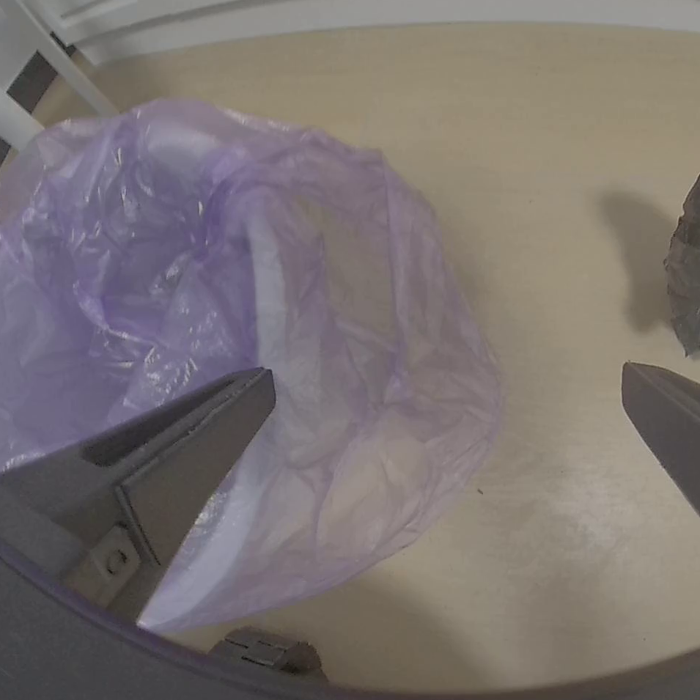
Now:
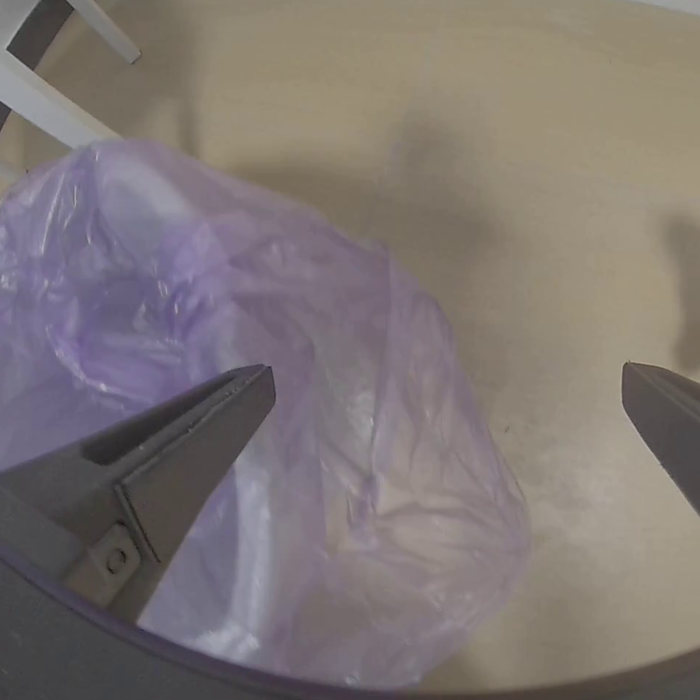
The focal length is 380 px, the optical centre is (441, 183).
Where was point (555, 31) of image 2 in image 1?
[486, 56]
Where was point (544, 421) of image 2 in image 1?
[512, 394]
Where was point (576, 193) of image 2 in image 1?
[515, 186]
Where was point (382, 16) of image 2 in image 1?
[336, 62]
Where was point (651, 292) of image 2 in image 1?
[595, 262]
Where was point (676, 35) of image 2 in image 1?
[595, 44]
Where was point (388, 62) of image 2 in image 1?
[342, 99]
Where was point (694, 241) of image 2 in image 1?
[629, 213]
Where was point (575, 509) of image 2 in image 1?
[557, 478]
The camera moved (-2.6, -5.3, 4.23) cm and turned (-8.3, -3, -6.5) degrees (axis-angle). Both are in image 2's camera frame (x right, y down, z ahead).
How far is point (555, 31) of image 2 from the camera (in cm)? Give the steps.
Match in image 1: (486, 56)
Lens distortion: too large to triangulate
Estimated depth ~ 42.4 cm
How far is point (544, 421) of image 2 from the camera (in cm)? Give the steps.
Match in image 1: (512, 394)
Lens distortion: too large to triangulate
Estimated depth ~ 27.3 cm
